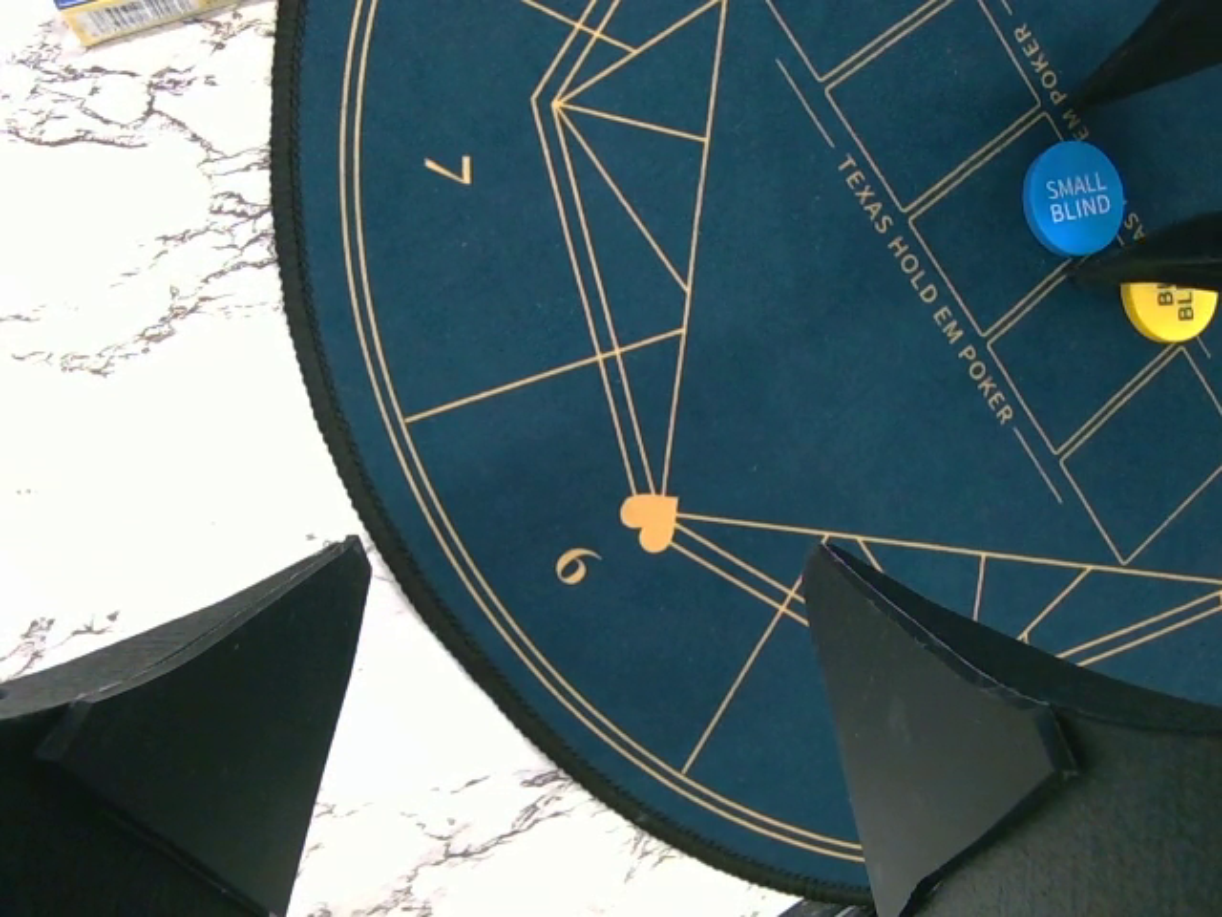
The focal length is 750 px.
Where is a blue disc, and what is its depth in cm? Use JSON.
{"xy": [1072, 190], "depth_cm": 32.2}
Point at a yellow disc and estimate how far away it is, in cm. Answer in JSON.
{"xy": [1169, 314], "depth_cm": 33.6}
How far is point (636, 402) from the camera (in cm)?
28.3
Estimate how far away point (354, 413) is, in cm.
25.9
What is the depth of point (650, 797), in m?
0.28
